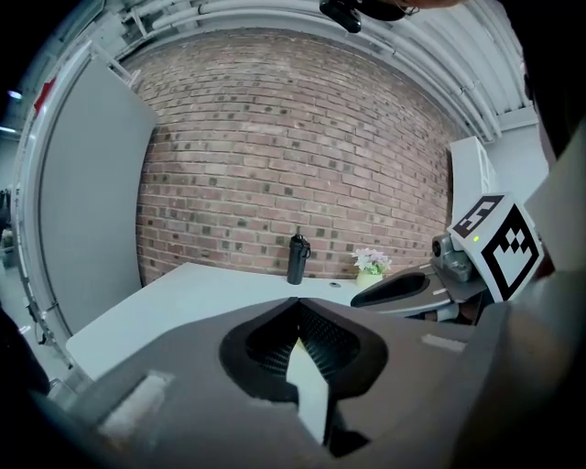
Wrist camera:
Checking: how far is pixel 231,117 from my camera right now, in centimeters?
52.8

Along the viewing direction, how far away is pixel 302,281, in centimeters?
60.3

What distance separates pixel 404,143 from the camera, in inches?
26.5

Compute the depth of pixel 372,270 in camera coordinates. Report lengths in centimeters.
56.0

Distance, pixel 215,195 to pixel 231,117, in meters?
0.400

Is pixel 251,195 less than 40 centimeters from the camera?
No.

